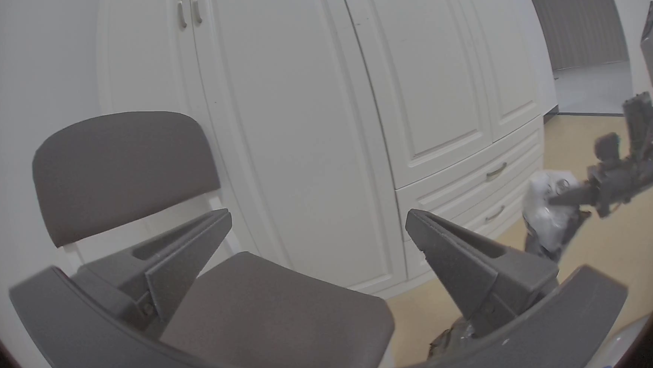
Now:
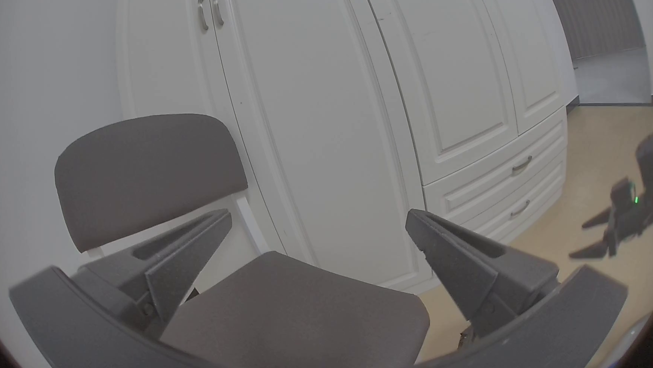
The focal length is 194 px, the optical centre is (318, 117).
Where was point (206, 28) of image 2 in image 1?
[184, 26]
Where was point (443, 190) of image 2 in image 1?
[416, 194]
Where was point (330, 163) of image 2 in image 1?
[303, 165]
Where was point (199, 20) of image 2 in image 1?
[178, 17]
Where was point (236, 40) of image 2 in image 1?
[213, 39]
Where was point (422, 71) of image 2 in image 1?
[397, 76]
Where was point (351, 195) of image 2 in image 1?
[324, 197]
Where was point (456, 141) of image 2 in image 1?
[430, 146]
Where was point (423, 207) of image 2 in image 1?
[396, 210]
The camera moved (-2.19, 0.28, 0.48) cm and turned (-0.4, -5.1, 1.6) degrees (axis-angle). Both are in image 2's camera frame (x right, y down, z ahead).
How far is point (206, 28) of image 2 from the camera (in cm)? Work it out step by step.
Match in image 1: (184, 26)
Lens distortion: too large to triangulate
Depth by eye ≈ 43.6 cm
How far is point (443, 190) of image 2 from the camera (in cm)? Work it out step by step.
Match in image 1: (416, 194)
Lens distortion: too large to triangulate
Depth by eye ≈ 45.4 cm
